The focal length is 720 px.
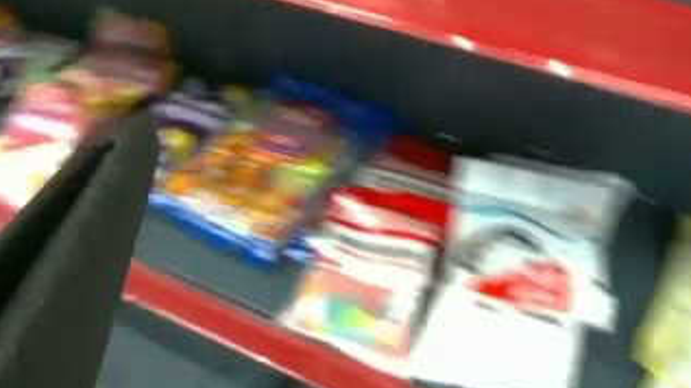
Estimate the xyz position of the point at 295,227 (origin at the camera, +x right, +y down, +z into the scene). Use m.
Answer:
(-0.048, 0.034, 0.729)

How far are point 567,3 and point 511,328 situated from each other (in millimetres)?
395

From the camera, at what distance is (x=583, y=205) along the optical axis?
68.5cm

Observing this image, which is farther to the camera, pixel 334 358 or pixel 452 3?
pixel 334 358

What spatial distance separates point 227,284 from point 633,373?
38.3cm

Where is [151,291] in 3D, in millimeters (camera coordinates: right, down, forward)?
(-193, 97, 737)

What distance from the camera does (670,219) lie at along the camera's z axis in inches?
28.67

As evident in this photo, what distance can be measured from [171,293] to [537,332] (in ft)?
1.160

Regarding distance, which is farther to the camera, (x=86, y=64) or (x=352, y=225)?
(x=86, y=64)

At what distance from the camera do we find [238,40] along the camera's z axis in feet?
2.925

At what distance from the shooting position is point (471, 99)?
2.535ft

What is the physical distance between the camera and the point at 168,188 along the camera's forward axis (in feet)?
2.505

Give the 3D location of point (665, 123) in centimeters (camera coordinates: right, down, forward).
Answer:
(31.0, -6.8, 67.6)

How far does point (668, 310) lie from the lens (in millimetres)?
649

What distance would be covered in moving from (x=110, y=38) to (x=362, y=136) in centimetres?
42.3

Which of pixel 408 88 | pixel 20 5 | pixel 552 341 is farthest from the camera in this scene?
pixel 20 5

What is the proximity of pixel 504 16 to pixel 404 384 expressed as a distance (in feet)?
1.333

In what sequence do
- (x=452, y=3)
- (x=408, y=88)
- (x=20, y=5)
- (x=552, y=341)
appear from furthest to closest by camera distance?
(x=20, y=5) → (x=408, y=88) → (x=552, y=341) → (x=452, y=3)

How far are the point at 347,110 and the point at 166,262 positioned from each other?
0.861 feet

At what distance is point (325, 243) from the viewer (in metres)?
0.699

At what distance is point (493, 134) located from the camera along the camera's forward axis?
793 millimetres

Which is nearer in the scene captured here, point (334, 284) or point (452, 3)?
point (452, 3)

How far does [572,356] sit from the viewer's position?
61.8 centimetres
